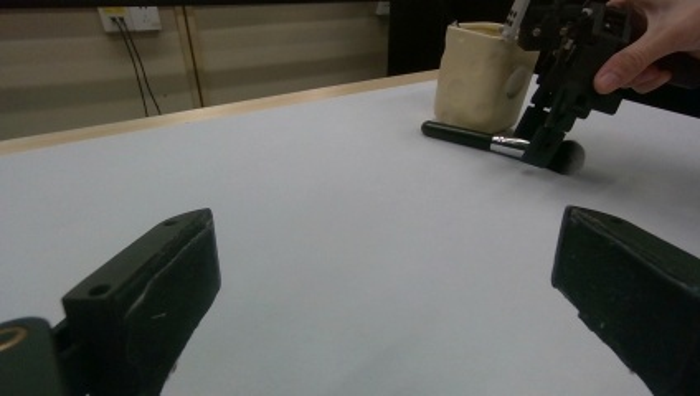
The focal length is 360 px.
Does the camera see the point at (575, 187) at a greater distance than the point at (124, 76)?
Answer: no
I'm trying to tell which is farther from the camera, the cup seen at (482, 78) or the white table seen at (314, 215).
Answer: the cup
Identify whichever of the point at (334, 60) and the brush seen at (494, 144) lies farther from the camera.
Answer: the point at (334, 60)
